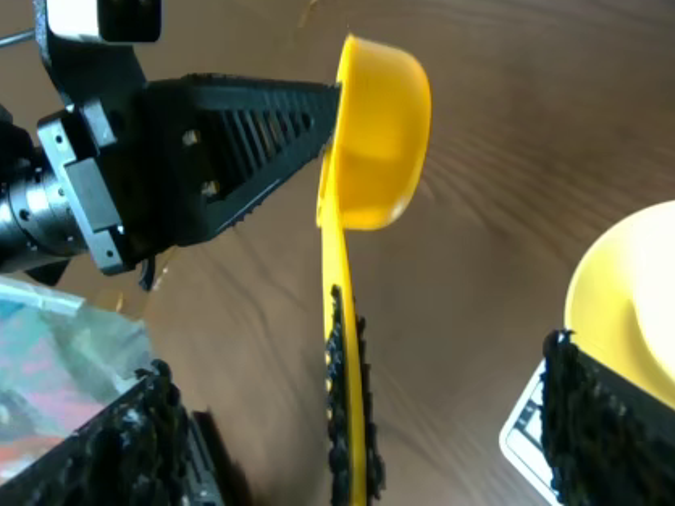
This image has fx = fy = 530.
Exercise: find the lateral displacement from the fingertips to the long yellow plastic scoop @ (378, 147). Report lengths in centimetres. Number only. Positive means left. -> -1.0
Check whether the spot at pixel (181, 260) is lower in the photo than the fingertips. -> no
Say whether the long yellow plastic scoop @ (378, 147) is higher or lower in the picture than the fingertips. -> higher
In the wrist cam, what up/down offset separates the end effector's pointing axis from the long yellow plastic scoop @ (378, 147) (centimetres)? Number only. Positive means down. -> -2.2
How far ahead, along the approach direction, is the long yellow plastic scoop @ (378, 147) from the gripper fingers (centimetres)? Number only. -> 8.3
